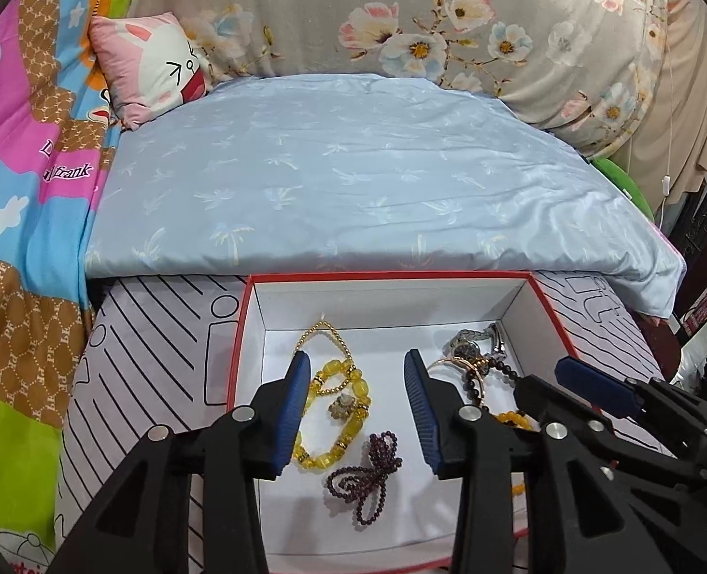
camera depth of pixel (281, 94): 64 cm
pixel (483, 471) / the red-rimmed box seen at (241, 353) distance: 14 cm
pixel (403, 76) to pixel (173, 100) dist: 72 cm
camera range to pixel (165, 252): 24 cm
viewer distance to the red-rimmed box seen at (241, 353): 16 cm
